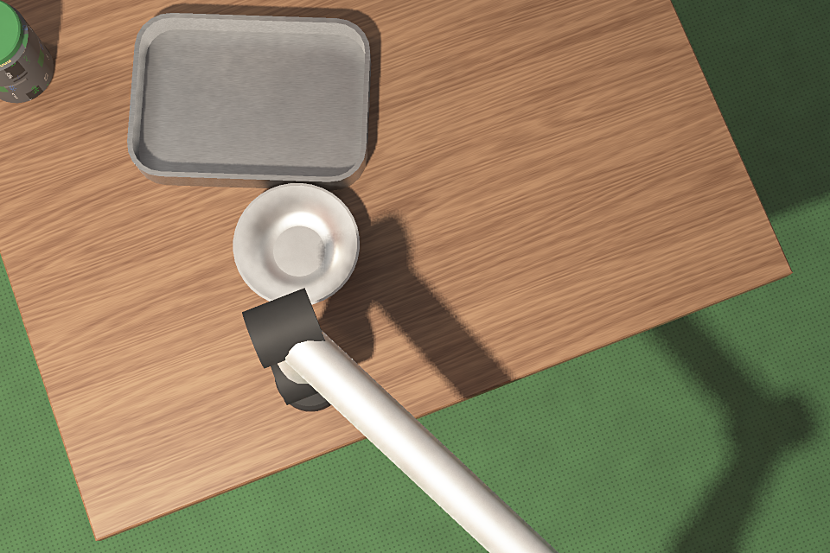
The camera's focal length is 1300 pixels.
**Check which of the point at (347, 52) and the point at (657, 360) is farther from the camera.**
point at (657, 360)

**How far away does the bowl near (296, 243) sit from the point where this was shot (meters)? Number only.**
1.58

**Any idea how far the bowl near (296, 243) is from the tray near (250, 101) (meters)? Number only.**
0.19

**What distance separates the tray near (250, 101) from the camera (meters)? Number only.**
1.62

**How far is the point at (245, 516) to the point at (347, 52) (meters)? Number only.**
0.92

**What's the z-distance of the point at (251, 215) from the camera (meters)? Number only.**
1.56

**Less than 5 metres from the camera: is that where the point at (575, 434) is?**
Yes.

